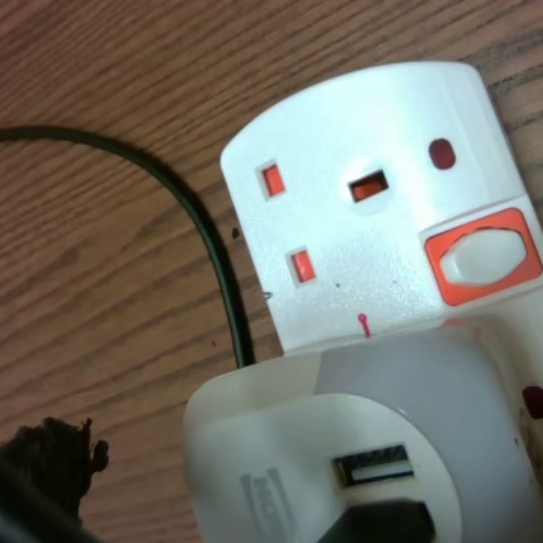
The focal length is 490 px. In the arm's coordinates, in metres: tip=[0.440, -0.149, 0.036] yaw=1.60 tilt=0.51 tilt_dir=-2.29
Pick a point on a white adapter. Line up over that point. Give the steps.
White adapter: at (404, 263)
Going straight down, the gripper lands at: (327, 449)
Offset right in the image ~ 0.010 m
Offset up in the image ~ 0.035 m
Image right, in the arm's axes = (cos(yaw), sin(yaw)) = (cos(1.60), sin(1.60)) = (-0.029, 1.000)
Image up, in the arm's axes = (-sin(yaw), cos(yaw)) = (-1.000, -0.029)
Move = offset right * image right + offset up * image up = 0.010 * (-0.029, 1.000) + 0.035 * (-1.000, -0.029) = (-0.035, 0.009) m
New position = tip + move = (0.440, -0.149) + (-0.035, 0.009) = (0.405, -0.140) m
Length of the move = sqrt((-0.035)**2 + 0.009**2) = 0.036 m
Lined up before the move (within 0.02 m)? 0.036 >= 0.02, so no
